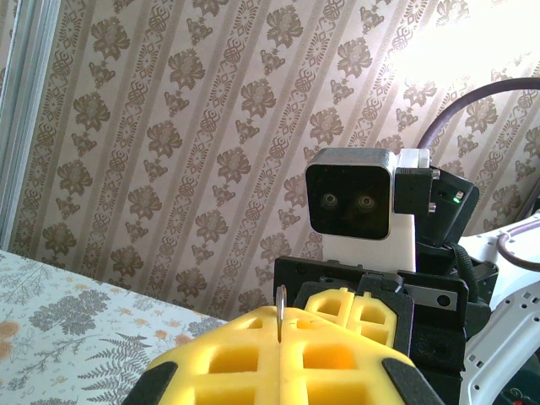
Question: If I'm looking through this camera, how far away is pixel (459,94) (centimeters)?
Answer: 63.8 centimeters

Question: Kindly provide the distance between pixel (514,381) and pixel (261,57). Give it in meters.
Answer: 0.923 meters

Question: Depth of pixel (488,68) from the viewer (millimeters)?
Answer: 628 millimeters

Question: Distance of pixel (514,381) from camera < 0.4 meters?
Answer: no

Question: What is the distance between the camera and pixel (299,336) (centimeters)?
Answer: 7.3 centimeters

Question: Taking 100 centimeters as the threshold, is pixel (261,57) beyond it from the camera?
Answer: no

